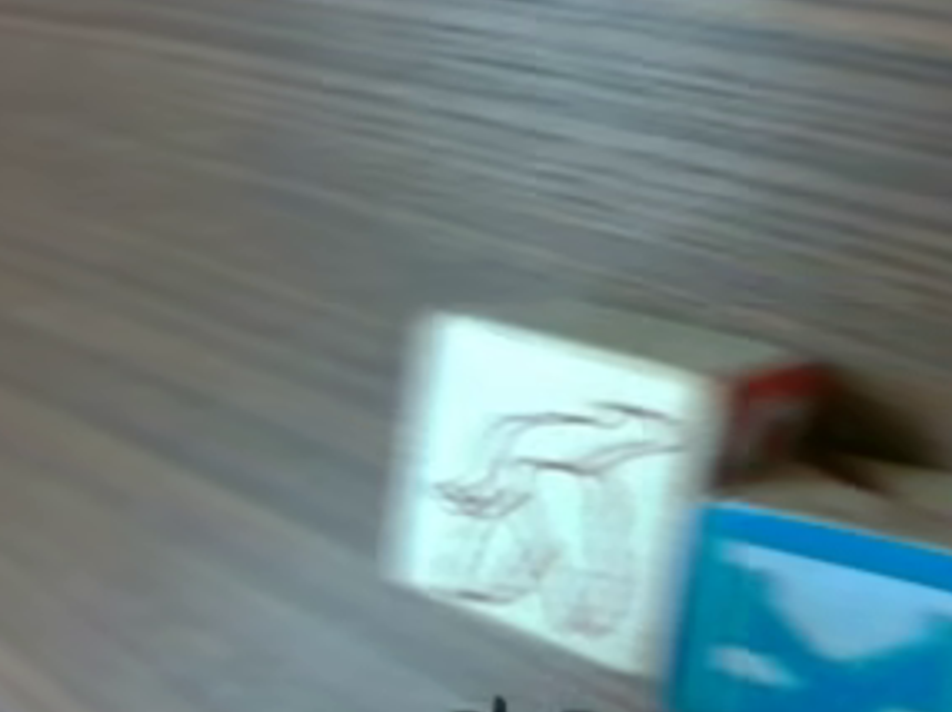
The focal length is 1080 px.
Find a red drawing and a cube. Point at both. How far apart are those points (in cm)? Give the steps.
Red drawing: pixel (540, 500), depth: about 10.2 cm
Cube: pixel (887, 590), depth: about 8.5 cm
Offset in the image plane: about 2.8 cm
Depth offset = 10.2 - 8.5 = 1.7 cm
Straight-line distance = sqrt(offset in the image plane^2 + depth offset^2) = sqrt(2.8^2 + 1.7^2) = 3.3 cm
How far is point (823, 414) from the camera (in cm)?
11.8
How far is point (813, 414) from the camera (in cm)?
11.7
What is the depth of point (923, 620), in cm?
8.4
